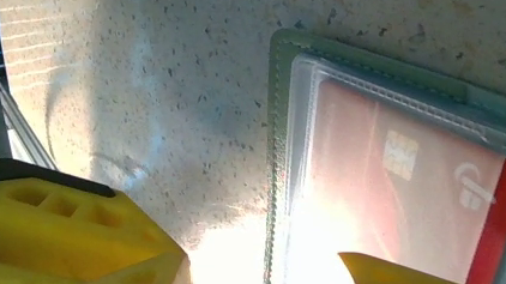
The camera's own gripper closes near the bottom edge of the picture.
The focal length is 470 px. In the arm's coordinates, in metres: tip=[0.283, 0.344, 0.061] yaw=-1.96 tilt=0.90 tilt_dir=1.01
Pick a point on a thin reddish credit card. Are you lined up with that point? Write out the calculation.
Thin reddish credit card: at (403, 192)
Going straight down, the gripper lands at: (390, 205)
Gap right in the picture ≈ 0.003 m
Gap up in the picture ≈ 0.006 m
Picture right, in the arm's axes = (cos(yaw), sin(yaw)) = (cos(-1.96), sin(-1.96)) = (-0.379, -0.925)
Picture up, in the arm's axes = (-sin(yaw), cos(yaw)) = (0.925, -0.379)
Move = gap right * picture right + gap up * picture up = 0.003 * (-0.379, -0.925) + 0.006 * (0.925, -0.379) = (0.004, -0.005) m
New position = tip + move = (0.283, 0.344) + (0.004, -0.005) = (0.287, 0.339) m
Distance to move = sqrt(0.004^2 + (-0.005)^2) = 0.006 m
Lined up (within 0.02 m)? 0.006 < 0.02, so yes
